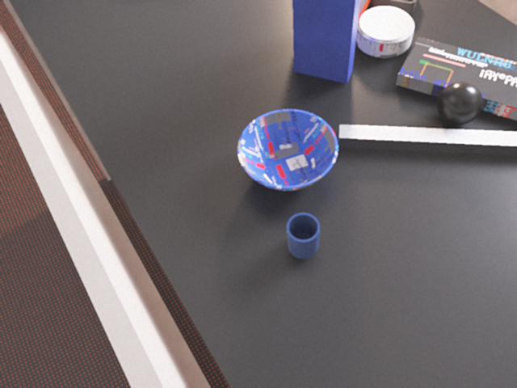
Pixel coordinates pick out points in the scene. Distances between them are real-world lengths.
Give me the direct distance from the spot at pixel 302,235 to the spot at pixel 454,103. 261 mm
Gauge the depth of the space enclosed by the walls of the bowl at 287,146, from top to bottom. 43 mm
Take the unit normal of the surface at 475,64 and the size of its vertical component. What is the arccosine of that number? 0°
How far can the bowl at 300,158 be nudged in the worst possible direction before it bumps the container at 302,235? 34 mm
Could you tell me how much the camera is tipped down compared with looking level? 57°
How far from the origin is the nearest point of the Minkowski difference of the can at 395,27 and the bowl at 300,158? 180 mm
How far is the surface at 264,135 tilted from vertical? 35°
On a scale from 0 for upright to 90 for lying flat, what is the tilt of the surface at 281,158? 90°
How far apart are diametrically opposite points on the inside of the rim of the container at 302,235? 32 mm
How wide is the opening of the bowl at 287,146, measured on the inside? 119 mm
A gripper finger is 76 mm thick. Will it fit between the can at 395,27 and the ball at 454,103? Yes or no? Yes
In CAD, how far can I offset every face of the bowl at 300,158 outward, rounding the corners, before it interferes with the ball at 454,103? 151 mm
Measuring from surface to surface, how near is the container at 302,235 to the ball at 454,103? 238 mm
